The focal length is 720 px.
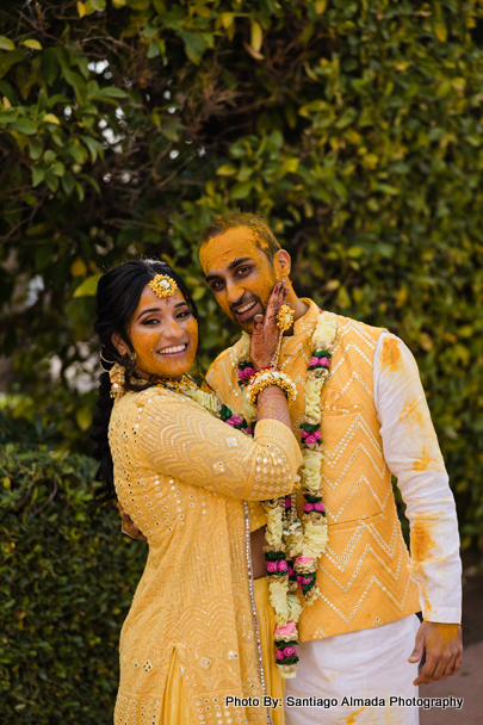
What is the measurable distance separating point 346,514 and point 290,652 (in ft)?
1.44

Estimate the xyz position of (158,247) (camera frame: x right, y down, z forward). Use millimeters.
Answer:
(-453, -624, 3926)

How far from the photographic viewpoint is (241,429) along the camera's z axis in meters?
2.34

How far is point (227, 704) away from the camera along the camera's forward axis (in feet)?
6.68

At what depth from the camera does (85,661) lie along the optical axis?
10.7 ft

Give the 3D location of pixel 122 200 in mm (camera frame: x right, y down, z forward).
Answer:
(-614, -832, 3729)

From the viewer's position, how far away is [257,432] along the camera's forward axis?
2.07m

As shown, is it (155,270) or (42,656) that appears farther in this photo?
(42,656)

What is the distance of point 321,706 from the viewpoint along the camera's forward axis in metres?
2.21

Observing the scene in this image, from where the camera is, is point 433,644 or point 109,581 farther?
point 109,581

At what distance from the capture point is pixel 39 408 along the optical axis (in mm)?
4387

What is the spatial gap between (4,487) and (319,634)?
1.50 metres

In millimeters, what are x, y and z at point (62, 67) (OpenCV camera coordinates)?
(-763, -1260, 3090)

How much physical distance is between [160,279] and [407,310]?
8.96 ft

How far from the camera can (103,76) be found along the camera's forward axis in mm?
3506

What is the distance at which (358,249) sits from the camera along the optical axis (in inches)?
163

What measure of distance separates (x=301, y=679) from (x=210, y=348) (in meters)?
1.94

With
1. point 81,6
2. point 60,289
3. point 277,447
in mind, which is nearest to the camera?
point 277,447

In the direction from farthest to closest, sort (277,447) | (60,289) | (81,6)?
1. (60,289)
2. (81,6)
3. (277,447)

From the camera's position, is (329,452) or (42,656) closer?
(329,452)

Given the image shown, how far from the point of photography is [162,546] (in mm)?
2152

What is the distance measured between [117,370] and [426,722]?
2.90m

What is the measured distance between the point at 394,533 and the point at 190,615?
70 centimetres
